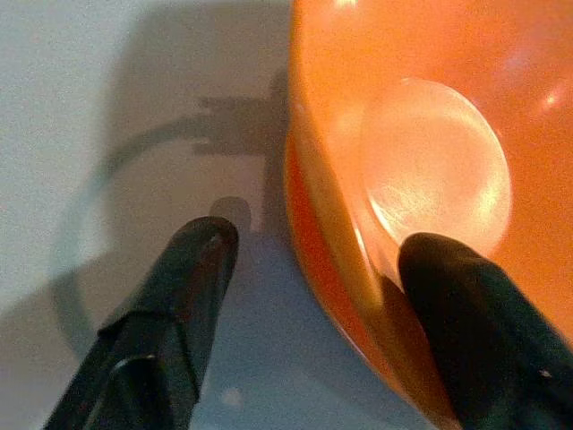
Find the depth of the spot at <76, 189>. 0.106 metres
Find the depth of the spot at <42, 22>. 0.116 metres
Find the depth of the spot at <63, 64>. 0.115 metres
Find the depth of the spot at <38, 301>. 0.096 metres
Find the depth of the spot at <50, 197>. 0.103 metres
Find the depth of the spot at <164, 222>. 0.113 metres
